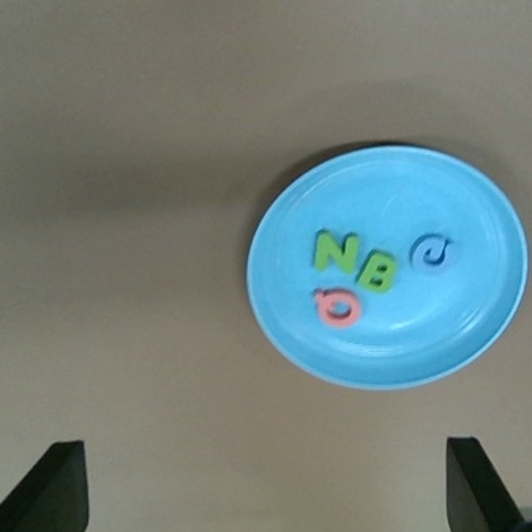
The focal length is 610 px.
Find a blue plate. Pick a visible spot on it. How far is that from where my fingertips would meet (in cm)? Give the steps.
Where the fingertips would meet: pixel (266, 449), depth ≈ 16.4 cm
Blue plate: pixel (389, 259), depth ≈ 44.4 cm
Ahead = object depth - fingertip depth = 44.4 - 16.4 = 28.0 cm
Right of the fingertips ≈ 7.0 cm
Down from the fingertips ≈ -3.6 cm
Distance = √(ahead² + right² + down²) = √(28.0² + 7.0² + (-3.6)²) = 29.1 cm
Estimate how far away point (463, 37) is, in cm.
38.7
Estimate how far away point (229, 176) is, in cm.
43.0
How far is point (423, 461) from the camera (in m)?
0.55
